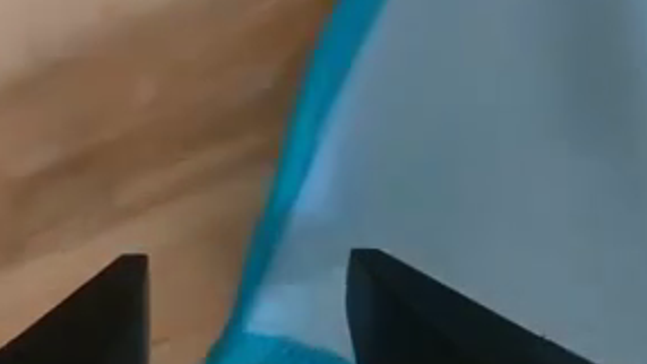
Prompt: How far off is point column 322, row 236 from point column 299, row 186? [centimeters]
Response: 0.9

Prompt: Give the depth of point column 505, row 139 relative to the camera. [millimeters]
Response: 113

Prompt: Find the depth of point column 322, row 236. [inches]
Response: 4.7

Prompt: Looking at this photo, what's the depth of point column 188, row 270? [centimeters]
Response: 12.0

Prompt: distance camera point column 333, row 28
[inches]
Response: 4.2

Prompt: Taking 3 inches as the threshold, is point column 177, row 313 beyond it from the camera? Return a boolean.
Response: True

